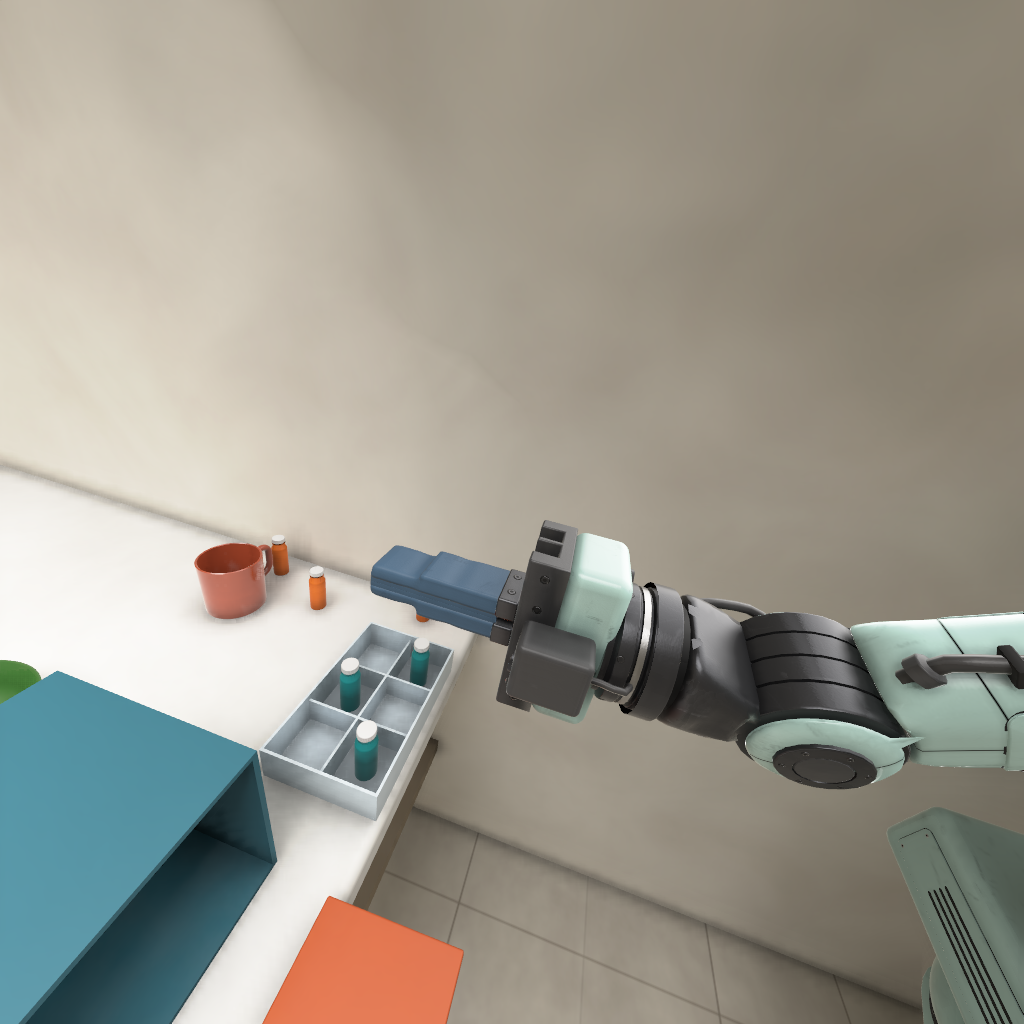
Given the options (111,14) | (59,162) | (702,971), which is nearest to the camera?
(111,14)

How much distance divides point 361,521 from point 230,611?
246mm

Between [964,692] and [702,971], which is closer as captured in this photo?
[964,692]

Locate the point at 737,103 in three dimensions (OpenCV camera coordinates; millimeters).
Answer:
(230, -417, 395)

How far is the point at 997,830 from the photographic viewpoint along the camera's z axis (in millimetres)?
443

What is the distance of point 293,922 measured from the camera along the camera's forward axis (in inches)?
13.82

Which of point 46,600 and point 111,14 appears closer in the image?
point 111,14

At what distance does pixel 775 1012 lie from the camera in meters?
0.855

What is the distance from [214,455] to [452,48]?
724 millimetres

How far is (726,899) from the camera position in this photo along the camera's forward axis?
0.912 m

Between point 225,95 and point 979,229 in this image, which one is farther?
point 225,95

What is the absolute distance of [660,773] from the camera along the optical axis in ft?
2.623

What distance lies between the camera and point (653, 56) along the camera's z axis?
0.396 m

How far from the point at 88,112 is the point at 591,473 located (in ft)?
2.903

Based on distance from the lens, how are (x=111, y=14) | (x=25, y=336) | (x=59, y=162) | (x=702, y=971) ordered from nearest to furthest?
(x=111, y=14), (x=59, y=162), (x=25, y=336), (x=702, y=971)

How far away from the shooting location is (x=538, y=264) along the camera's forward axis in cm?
49.3

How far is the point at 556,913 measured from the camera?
36.85 inches

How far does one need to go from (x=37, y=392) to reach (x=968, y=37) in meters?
1.461

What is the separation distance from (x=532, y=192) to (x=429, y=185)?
0.133m

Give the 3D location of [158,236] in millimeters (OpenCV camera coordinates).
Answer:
(-547, -426, 599)

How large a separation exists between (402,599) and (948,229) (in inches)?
24.93

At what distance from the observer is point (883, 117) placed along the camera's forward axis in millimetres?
375

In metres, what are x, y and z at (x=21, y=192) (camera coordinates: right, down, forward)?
(-0.792, -0.516, 0.625)
